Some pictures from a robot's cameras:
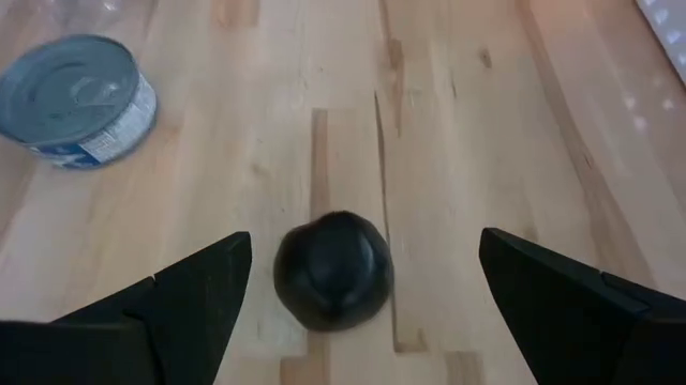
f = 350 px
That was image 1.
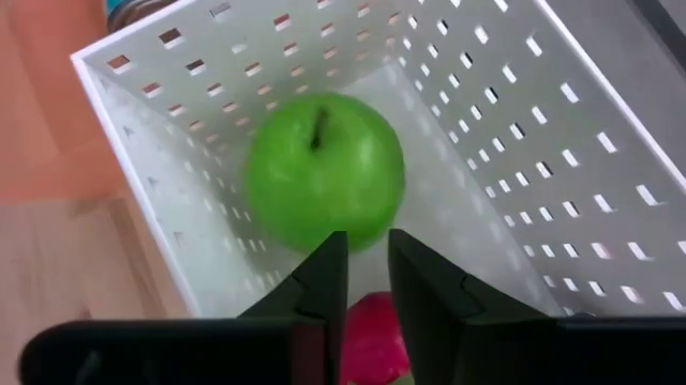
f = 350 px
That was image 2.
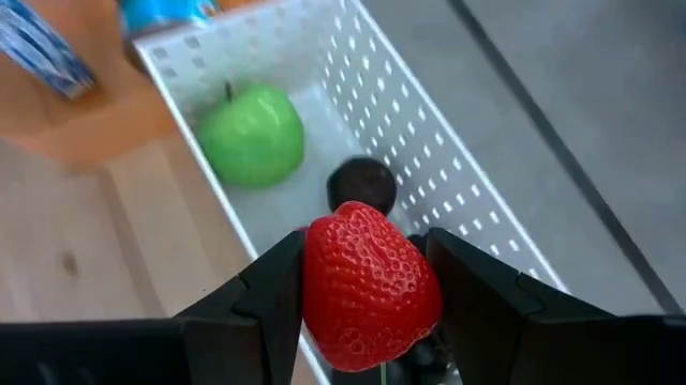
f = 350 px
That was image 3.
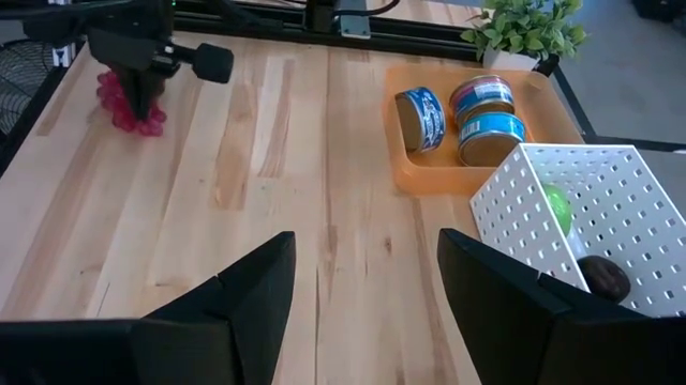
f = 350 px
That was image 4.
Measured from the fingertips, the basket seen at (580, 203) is 17.6 inches away.
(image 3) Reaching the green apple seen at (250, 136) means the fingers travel 2.9 inches left, 0.2 inches up and 5.5 inches forward.
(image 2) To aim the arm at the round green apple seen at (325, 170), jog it 0.7 inches left and 0.5 inches up.
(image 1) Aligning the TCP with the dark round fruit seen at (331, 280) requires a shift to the left.
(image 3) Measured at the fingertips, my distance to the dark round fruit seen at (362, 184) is 6.3 inches.
